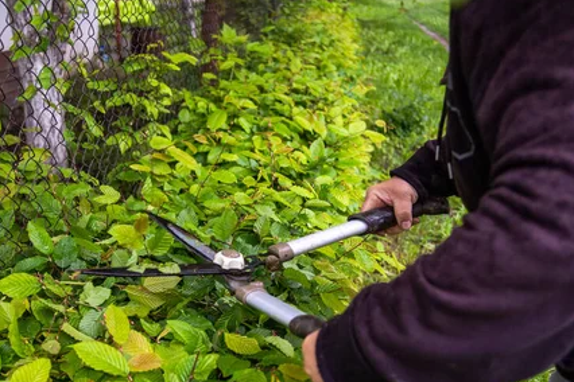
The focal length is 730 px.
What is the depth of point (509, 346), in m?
0.660
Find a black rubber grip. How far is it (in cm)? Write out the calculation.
Pixel: (388, 215)
Opposite edges: (349, 219), (449, 205)
Span in pixels = sqrt((449 - 349)^2 + (219 - 205)^2) = 101 px
Actual span: about 14.9 cm
Depth = focal length * actual span / span in pixels = 730 * 14.9 / 101 = 107.7 cm
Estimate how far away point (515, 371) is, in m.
0.675
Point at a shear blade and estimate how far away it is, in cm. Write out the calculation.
Pixel: (159, 273)
Opposite edges: (78, 272), (244, 271)
Span in pixels = sqrt((244 - 78)^2 + (272 - 271)^2) = 166 px
Actual span: about 23.5 cm
Depth = focal length * actual span / span in pixels = 730 * 23.5 / 166 = 103.3 cm
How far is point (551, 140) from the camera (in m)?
0.627
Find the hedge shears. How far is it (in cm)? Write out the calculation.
Pixel: (271, 260)
Opposite edges: (80, 273), (449, 211)
Span in pixels = sqrt((449 - 80)^2 + (273 - 211)^2) = 374 px
Actual span: about 52.7 cm
Depth = focal length * actual span / span in pixels = 730 * 52.7 / 374 = 102.9 cm
